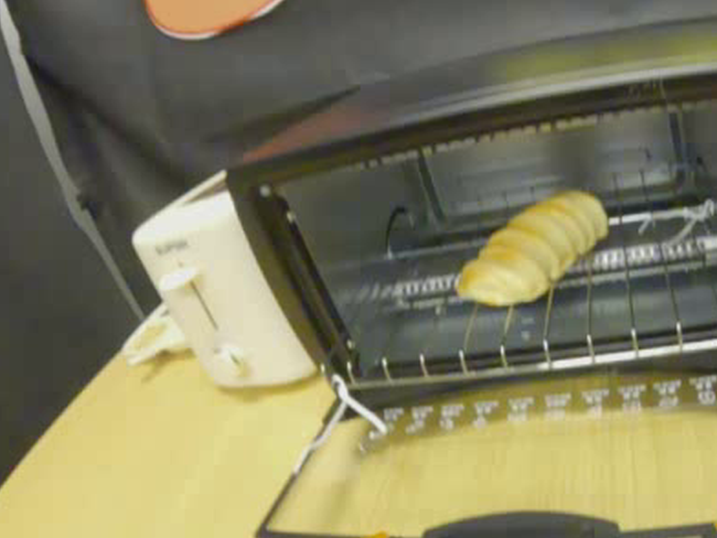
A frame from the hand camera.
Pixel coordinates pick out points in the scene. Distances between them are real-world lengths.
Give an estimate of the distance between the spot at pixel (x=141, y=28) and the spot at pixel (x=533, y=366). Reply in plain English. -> My estimate is 78.8 centimetres.
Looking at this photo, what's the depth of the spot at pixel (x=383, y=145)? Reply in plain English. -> Roughly 27.8 centimetres from the viewpoint.
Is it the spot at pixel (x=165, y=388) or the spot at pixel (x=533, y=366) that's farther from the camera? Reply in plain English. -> The spot at pixel (x=165, y=388) is the more distant one.
